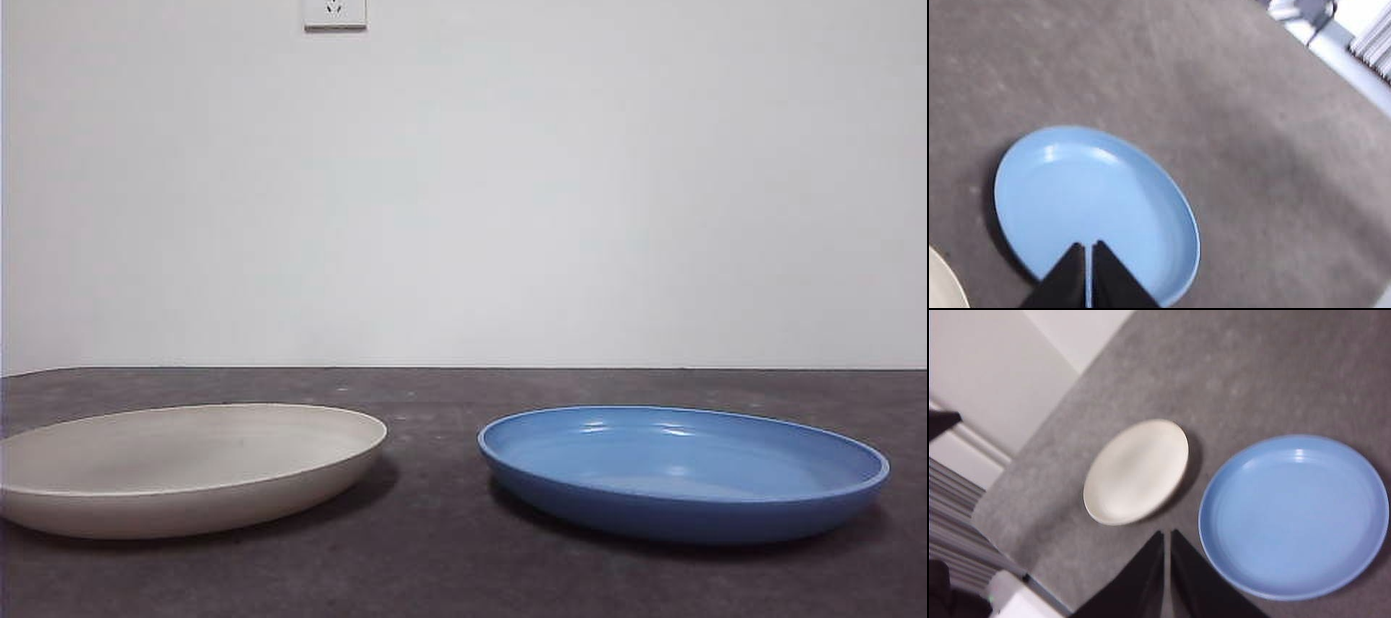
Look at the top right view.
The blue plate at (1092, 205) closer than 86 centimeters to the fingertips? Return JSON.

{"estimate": true}

